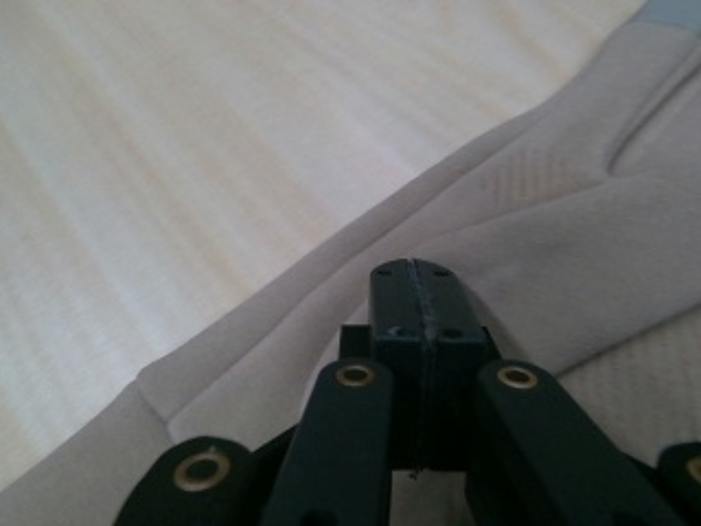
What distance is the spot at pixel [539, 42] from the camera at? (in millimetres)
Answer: 148 millimetres.
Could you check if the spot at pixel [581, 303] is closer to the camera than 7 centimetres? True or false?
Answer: False.
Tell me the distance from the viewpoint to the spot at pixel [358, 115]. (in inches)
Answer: 5.7 inches.
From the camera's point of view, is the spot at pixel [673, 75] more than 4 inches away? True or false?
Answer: True.
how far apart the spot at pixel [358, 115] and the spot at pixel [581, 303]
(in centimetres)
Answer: 8.5 centimetres.
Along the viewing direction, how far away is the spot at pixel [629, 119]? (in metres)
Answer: 0.118 metres.
